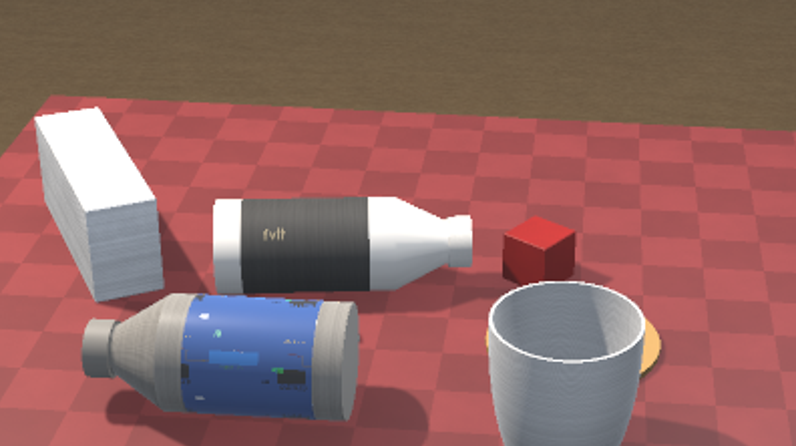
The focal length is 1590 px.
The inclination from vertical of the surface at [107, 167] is 90 degrees.
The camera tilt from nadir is 62 degrees.
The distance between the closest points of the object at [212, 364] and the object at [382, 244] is 6.1 cm.
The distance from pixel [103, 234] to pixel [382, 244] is 15.8 cm.
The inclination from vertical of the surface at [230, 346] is 42 degrees.
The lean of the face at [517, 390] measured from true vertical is 3 degrees.
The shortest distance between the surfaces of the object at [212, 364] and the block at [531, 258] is 13.5 cm.
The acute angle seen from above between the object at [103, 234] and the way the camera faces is 22 degrees.
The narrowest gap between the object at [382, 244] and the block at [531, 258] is 2.0 cm.
